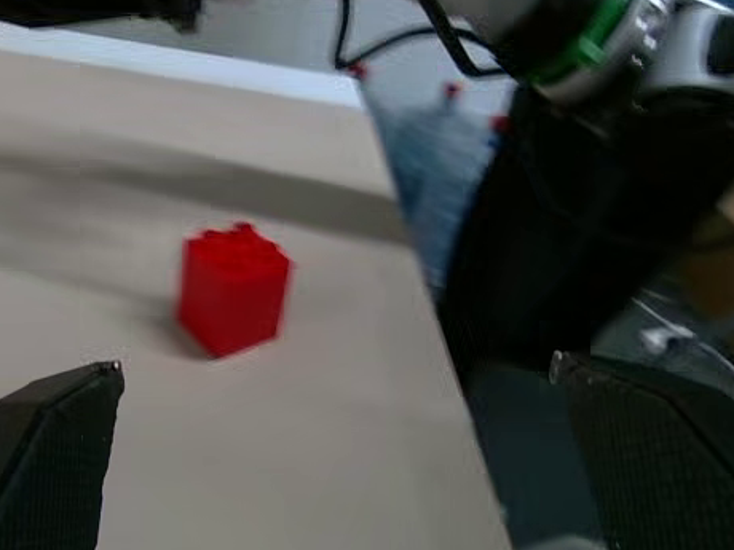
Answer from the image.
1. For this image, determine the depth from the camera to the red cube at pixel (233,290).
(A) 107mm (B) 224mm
(B) 224mm
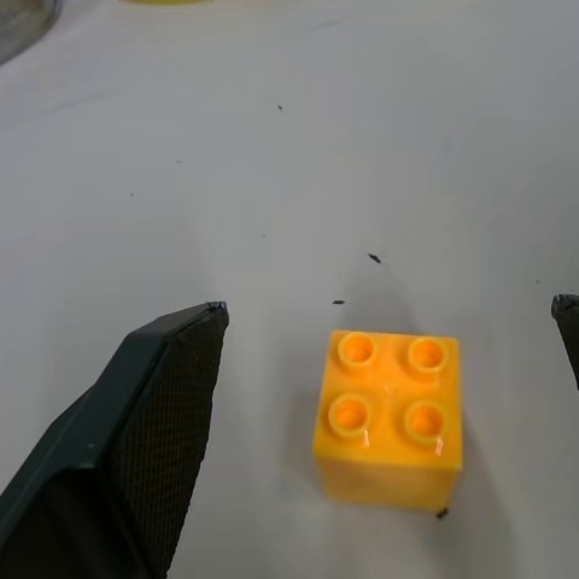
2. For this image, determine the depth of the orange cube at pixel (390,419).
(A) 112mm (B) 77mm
(A) 112mm
